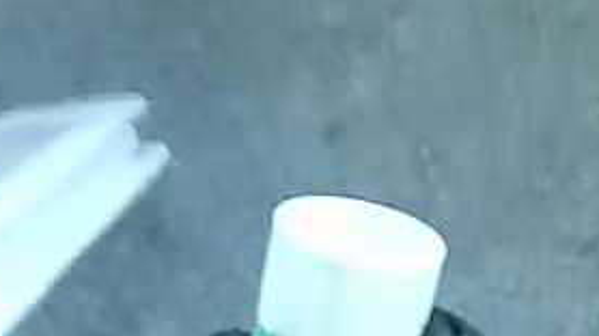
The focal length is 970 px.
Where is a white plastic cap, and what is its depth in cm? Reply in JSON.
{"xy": [354, 268], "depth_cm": 11.6}
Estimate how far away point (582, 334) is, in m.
0.273
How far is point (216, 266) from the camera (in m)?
0.295
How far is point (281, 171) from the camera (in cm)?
30.0
